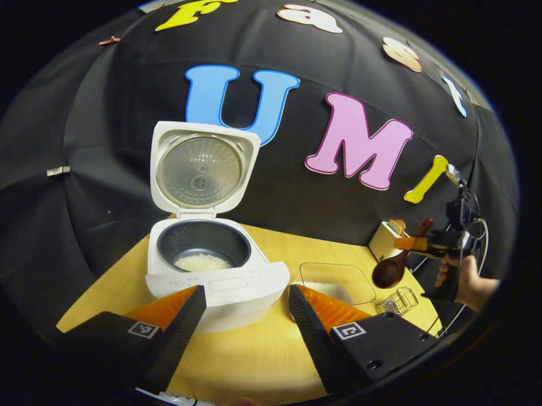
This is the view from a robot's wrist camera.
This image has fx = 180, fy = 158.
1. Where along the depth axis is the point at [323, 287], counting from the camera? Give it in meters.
0.477 meters
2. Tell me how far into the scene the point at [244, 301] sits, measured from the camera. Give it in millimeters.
207 millimeters
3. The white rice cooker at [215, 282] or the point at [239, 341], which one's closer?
the white rice cooker at [215, 282]
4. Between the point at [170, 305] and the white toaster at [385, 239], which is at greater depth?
the white toaster at [385, 239]
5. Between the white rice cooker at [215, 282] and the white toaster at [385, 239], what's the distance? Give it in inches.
30.3 inches
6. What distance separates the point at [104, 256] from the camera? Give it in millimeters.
514 millimeters
